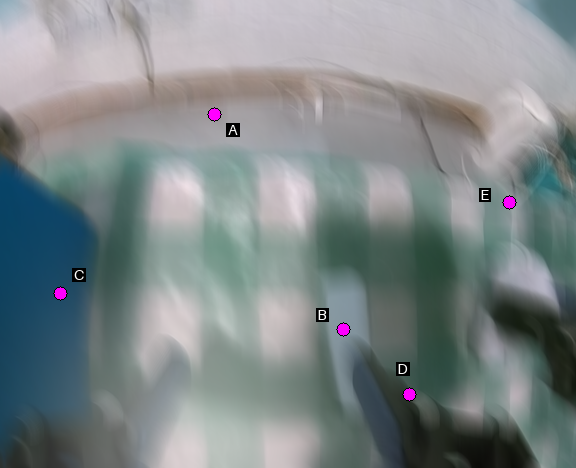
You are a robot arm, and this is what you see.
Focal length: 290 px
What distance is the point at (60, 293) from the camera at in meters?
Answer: 0.102
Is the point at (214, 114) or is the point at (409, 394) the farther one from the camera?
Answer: point at (214, 114)
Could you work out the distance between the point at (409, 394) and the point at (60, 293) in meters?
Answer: 0.148
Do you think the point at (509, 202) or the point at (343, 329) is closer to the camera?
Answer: point at (343, 329)
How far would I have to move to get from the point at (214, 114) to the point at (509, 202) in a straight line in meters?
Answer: 0.638
